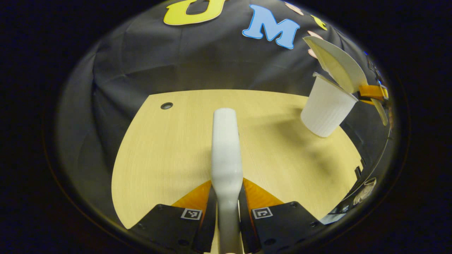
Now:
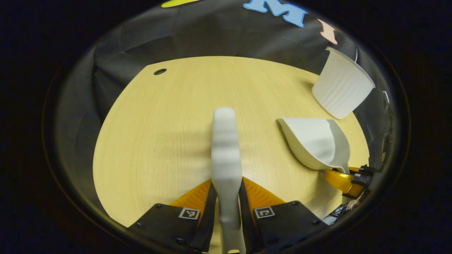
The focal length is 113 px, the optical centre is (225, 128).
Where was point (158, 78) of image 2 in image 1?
[165, 111]
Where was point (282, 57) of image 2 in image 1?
[273, 85]
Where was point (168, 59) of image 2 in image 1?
[171, 90]
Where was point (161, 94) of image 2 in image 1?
[175, 131]
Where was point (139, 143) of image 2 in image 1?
[166, 179]
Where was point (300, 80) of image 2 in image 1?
[289, 107]
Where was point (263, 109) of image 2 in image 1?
[266, 143]
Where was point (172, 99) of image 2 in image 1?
[188, 137]
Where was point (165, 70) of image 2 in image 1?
[171, 104]
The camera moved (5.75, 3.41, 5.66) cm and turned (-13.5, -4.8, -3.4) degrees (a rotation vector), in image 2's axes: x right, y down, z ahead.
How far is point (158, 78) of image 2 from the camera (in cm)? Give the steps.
Match in image 1: (165, 111)
Lens distortion: too large to triangulate
Depth by eye ≈ 32.5 cm
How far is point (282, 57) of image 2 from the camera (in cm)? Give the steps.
Match in image 1: (273, 85)
Lens distortion: too large to triangulate
Depth by eye ≈ 47.8 cm
